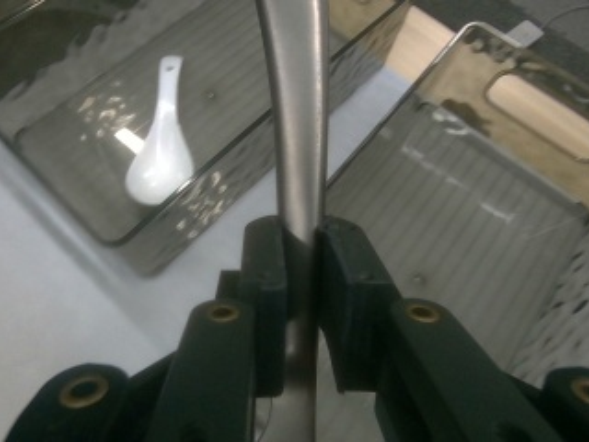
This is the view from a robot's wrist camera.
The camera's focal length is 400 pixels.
lens-to-point (380,50) distance: 0.293 meters
point (214,166) or point (227,30) farther away: Point (227,30)
range delta point (159,94) minus point (531,372): 0.044 meters
straight-line distance point (227,30) to point (214,166): 0.179 meters
sensor-to-point (144,210) distance: 0.262 meters
point (531,67) camera range: 0.258 meters
